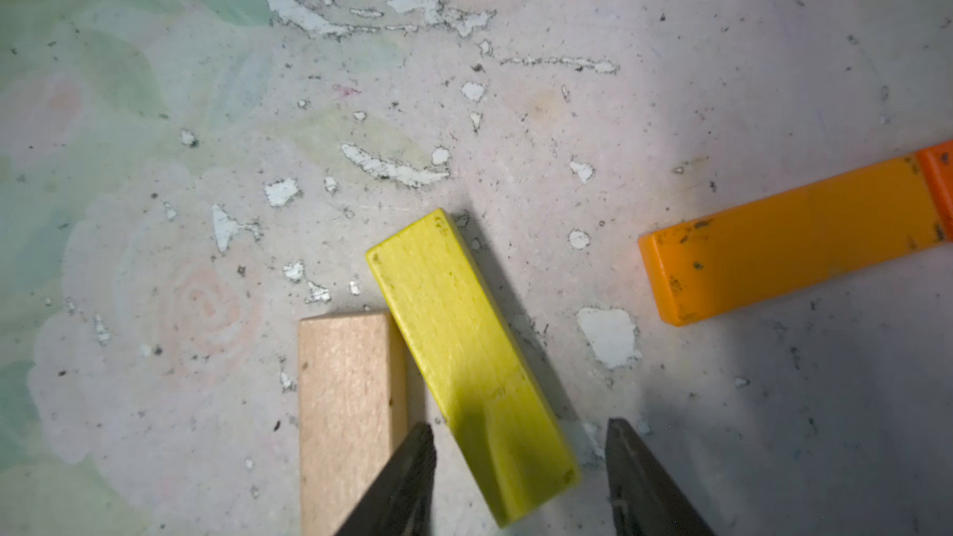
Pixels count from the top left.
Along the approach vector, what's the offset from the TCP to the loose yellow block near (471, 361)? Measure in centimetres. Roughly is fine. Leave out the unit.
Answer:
2
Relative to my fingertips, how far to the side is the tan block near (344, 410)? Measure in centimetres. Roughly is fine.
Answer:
left 5
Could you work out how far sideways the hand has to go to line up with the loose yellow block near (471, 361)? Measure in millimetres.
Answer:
left 13
